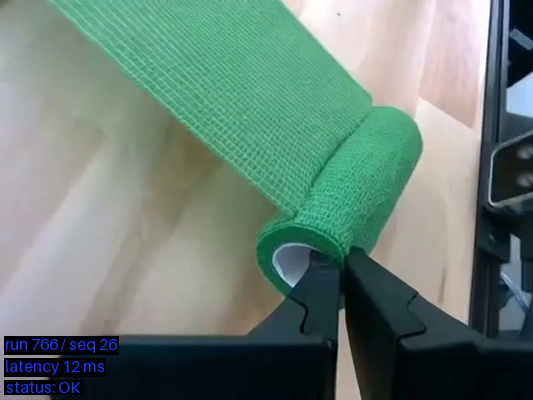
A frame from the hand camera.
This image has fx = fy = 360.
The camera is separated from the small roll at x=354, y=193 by one hundred seventeen millimetres.
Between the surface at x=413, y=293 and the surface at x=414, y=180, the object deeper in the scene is the surface at x=414, y=180.
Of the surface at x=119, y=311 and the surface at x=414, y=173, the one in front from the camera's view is the surface at x=119, y=311.
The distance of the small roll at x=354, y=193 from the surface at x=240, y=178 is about sixty-four millimetres.
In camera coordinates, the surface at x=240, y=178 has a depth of one hundred sixty-six millimetres.
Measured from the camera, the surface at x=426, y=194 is one hundred ninety-nine millimetres away.
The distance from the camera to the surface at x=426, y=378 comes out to forty-five millimetres.
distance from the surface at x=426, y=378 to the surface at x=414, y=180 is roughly one hundred seventy-two millimetres
